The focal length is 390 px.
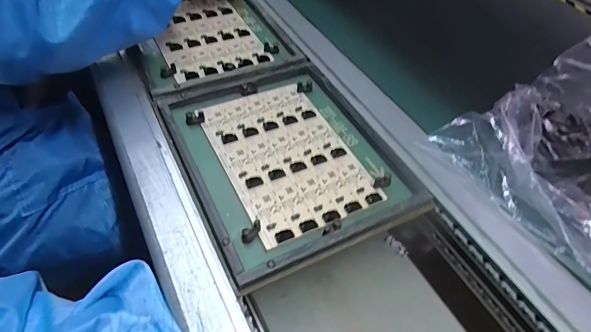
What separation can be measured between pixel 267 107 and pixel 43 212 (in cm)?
34.2

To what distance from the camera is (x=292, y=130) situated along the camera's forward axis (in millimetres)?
435

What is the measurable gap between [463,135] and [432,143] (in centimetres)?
3.3

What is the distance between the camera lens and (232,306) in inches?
11.80

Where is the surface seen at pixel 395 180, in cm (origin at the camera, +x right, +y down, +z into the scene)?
(10.0, 1.4, 39.1)

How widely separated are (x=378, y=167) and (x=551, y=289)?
18.1cm

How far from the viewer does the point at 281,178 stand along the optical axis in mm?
389

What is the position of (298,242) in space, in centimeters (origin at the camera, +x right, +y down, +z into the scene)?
(0.2, 6.7, 34.2)

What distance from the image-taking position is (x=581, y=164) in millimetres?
412

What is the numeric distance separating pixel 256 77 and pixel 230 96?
4.3cm

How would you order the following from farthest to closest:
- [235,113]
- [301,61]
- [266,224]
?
[301,61] → [235,113] → [266,224]

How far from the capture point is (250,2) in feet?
2.006

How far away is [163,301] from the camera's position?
300 mm

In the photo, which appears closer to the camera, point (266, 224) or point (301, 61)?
point (266, 224)

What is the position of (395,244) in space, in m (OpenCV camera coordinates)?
(0.119, 0.094, 0.468)

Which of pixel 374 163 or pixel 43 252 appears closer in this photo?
pixel 374 163

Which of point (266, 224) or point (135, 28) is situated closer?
point (266, 224)

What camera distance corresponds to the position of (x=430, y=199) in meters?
0.376

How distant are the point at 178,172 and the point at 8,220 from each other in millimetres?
299

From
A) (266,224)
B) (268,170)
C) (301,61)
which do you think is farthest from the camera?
(301,61)

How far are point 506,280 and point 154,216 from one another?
1.012ft

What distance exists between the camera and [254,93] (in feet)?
1.555

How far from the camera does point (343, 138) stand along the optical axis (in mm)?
437
